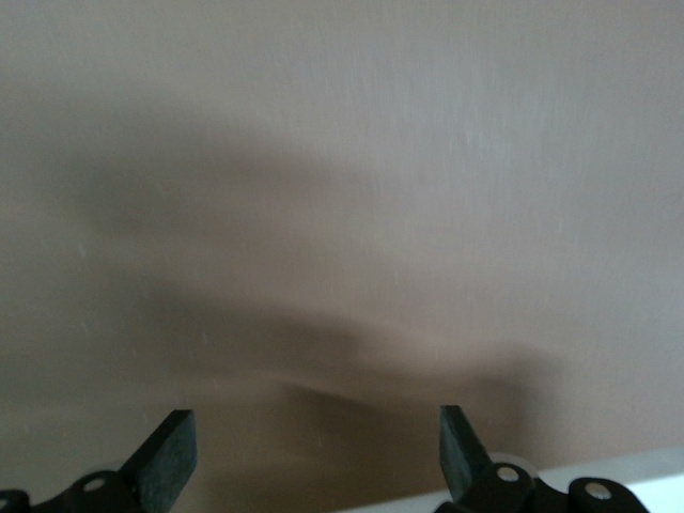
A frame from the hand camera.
**From the point at (393, 291), how far is the white drawer lip at (609, 465)? In cm, please. Answer in JSON.**
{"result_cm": 16.0}

**Estimate depth: the white drawer lip at (609, 465). In cm, please. Answer in JSON.**
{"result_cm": 22.1}

**From where this photo was taken, how far away is the point at (413, 306)? In cm, please. Answer in JSON.**
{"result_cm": 18.5}

**How far apart, point to point, are the point at (161, 73) and the point at (314, 103)? In cm, please. Answer in JSON.**
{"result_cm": 5.6}

**Distance of the point at (449, 39) from the lens? In cm, please. Answer in JSON.**
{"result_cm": 15.2}

**How far does the point at (314, 103) lie from the point of view of this shot? In cm, please. Answer in JSON.**
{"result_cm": 15.6}

**With the point at (161, 73) as zero, what's the depth of the point at (393, 291)? In cm, please. Answer in JSON.**
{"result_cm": 3.3}

**Find the real distance, not the image one, between the point at (413, 306) and the point at (593, 234). In cm, please. Answer in JSON.**
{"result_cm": 8.5}

